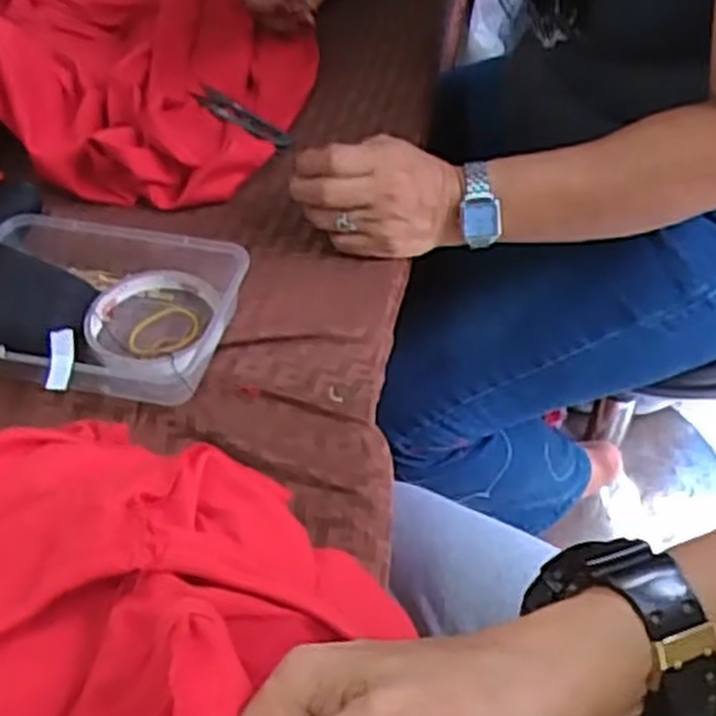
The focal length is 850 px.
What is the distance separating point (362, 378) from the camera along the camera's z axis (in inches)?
20.33

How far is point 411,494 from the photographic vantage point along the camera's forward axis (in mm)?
633

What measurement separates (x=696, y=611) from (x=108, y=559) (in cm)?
21.6

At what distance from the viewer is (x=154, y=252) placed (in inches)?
22.15

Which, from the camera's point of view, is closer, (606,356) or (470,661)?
(470,661)

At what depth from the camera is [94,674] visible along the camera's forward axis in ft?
1.05

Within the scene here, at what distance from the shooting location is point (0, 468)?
389 mm

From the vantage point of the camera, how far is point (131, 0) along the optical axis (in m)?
0.78

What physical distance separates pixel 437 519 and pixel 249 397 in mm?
180

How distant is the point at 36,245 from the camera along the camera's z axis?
0.58 metres

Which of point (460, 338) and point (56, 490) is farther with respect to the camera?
point (460, 338)

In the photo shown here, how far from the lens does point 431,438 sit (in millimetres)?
735

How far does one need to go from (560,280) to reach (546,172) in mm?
110

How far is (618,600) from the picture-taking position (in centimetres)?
27.0

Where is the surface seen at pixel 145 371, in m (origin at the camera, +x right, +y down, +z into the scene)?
(-0.126, 0.008, 0.504)

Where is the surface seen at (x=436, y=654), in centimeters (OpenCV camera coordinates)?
(2.3, 8.6, 24.7)

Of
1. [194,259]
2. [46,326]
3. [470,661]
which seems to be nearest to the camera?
[470,661]

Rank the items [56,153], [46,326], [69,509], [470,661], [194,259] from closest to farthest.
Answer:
[470,661], [69,509], [46,326], [194,259], [56,153]

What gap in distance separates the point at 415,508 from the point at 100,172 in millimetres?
333

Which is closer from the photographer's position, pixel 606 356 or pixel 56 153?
pixel 56 153

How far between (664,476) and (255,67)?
78.4 cm

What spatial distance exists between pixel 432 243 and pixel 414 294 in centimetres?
7.8

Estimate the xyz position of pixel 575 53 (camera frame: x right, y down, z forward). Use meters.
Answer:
(0.174, -0.243, 0.674)
